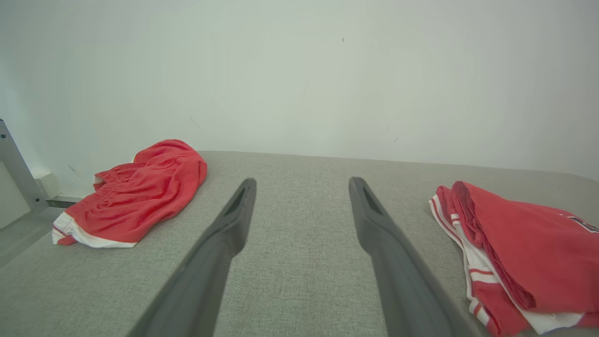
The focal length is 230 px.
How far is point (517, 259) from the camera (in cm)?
21.9
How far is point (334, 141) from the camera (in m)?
0.653
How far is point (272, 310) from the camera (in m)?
0.201
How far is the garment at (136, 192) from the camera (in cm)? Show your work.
Actual size ≈ 21.8 cm
Edges: (68, 244), (194, 150)
Size in pixels = √((194 − 68)² + (244 − 150)²) = 157 px
Distance = focal length × actual size / size in pixels = 230 × 21.8 / 157 = 31.9 cm
